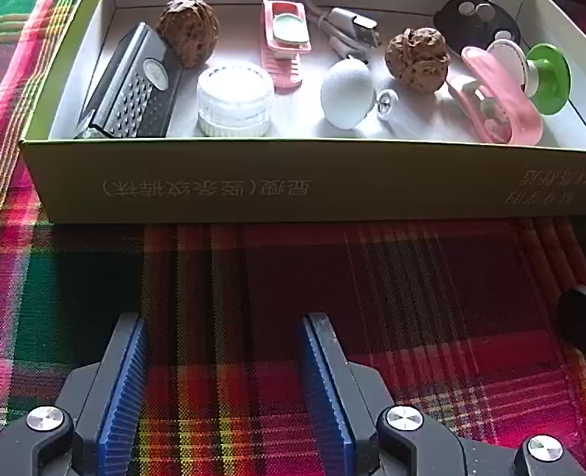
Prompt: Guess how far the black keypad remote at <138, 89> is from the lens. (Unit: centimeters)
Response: 14.5cm

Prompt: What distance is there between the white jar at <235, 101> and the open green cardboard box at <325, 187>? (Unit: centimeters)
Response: 4.6cm

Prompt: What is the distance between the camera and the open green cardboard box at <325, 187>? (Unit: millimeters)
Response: 138mm

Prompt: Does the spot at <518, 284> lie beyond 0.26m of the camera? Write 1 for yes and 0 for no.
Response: 0

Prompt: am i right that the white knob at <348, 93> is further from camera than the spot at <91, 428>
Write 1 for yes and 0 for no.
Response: 1

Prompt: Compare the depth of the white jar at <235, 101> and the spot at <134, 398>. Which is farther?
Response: the white jar at <235, 101>

